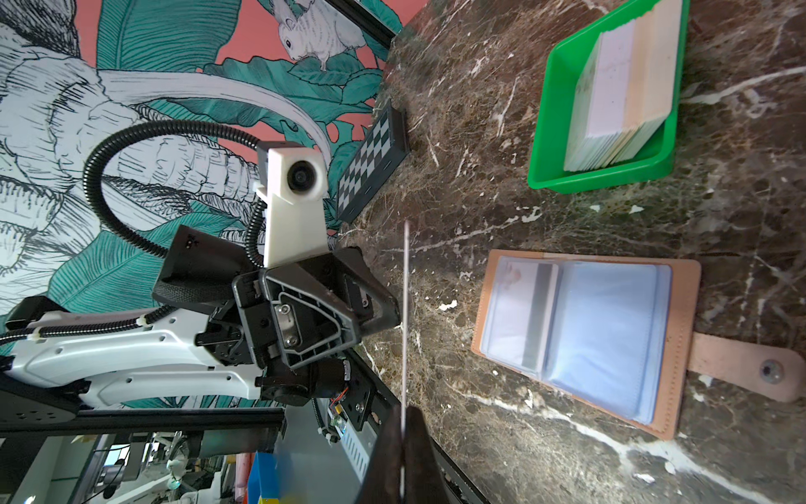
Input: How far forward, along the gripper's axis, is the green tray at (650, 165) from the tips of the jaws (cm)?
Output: 12.1 cm from the fingertips.
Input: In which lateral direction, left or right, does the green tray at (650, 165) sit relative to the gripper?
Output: I'd say right.
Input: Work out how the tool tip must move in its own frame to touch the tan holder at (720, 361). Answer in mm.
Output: Shift 183 mm right, 30 mm down and 55 mm forward.
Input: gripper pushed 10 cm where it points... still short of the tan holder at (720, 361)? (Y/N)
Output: N
